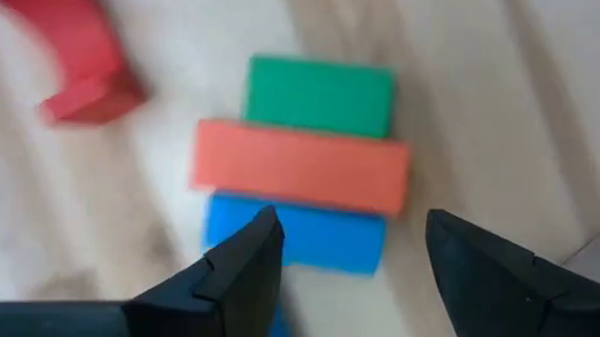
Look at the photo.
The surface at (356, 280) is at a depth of 7 inches.
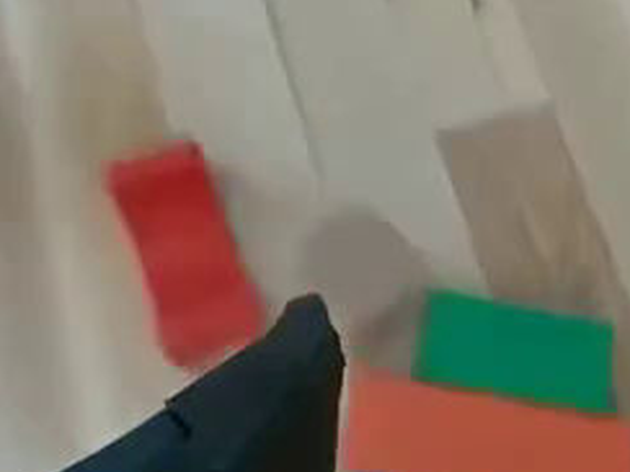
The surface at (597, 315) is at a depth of 11 inches.
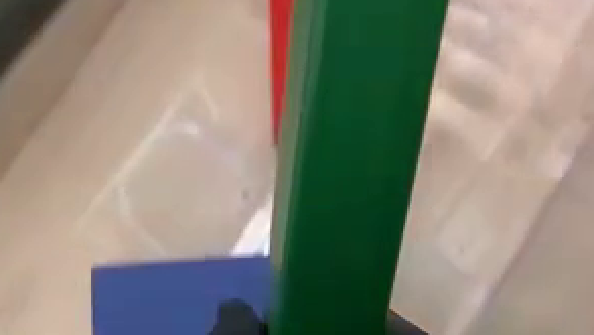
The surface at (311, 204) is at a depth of 3 inches.
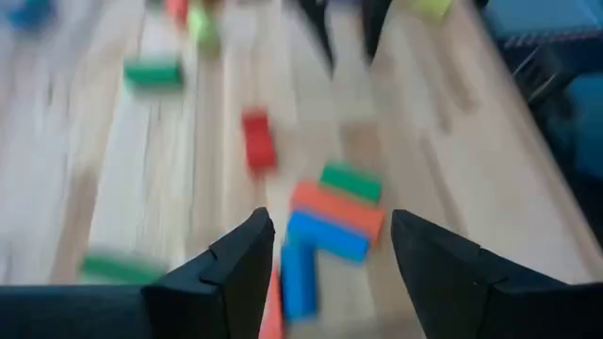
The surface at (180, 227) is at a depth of 12 inches.
